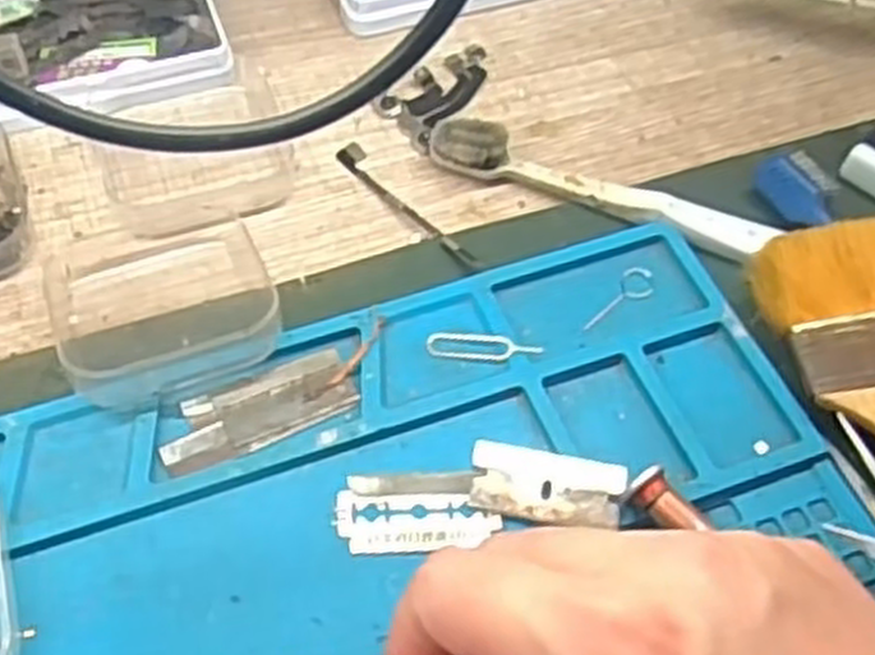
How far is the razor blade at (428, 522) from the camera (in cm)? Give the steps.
Edge pixels: (332, 519), (503, 528)
True size ~ 4.5 cm
Apparent size = sqrt((503 - 332)**2 + (528 - 519)**2) = 171 px
Focal length ~ 1010 px
Depth = focal length * true size / apparent size = 1010 * 4.5 / 171 = 26.6 cm
